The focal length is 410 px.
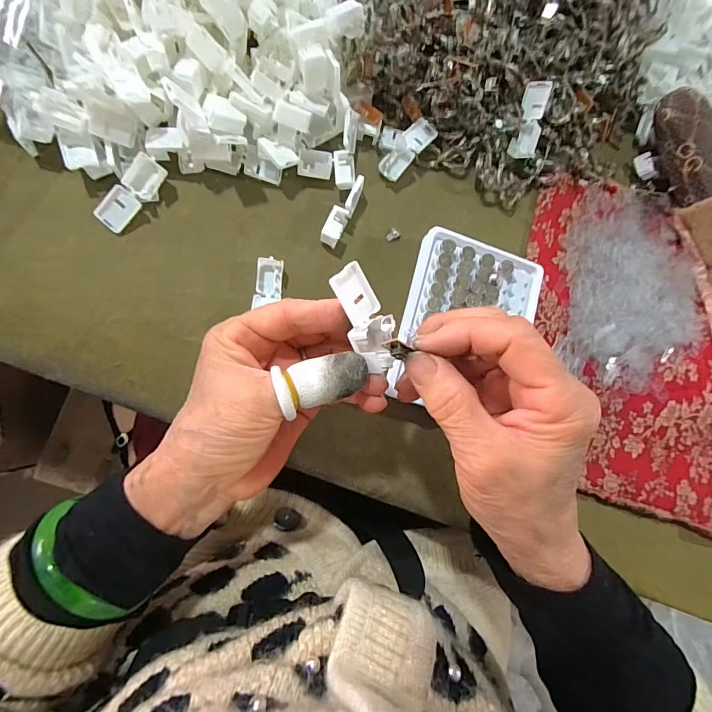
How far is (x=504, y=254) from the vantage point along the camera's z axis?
1.029 ft

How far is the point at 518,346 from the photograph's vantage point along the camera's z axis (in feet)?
0.563

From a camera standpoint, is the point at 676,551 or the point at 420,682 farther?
the point at 676,551

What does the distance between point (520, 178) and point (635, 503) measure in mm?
283

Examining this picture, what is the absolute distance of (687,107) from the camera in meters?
0.344

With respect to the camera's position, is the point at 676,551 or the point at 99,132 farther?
the point at 676,551

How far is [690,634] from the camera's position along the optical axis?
3.368ft

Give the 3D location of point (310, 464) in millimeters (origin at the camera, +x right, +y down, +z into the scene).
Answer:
(-33, 78, 296)

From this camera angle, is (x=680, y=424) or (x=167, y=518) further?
(x=680, y=424)

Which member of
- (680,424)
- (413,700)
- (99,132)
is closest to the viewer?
(413,700)

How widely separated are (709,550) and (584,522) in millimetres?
117

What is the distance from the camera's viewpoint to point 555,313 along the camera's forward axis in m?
0.337

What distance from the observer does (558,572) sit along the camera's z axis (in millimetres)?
193

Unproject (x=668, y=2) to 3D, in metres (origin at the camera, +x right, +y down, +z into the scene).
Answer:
(0.311, -0.352, 0.413)

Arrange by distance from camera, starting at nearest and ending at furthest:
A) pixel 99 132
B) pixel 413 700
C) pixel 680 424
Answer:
pixel 413 700 < pixel 99 132 < pixel 680 424

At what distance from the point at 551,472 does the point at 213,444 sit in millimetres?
151

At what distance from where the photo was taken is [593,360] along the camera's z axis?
0.344m

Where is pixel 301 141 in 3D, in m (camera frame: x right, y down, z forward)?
(-0.041, -0.163, 0.315)

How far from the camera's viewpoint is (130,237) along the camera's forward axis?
29.1cm

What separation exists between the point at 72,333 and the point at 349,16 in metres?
0.288

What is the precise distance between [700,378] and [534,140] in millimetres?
238

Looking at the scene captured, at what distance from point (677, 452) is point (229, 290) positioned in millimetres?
380

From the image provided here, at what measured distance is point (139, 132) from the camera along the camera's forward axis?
285 millimetres
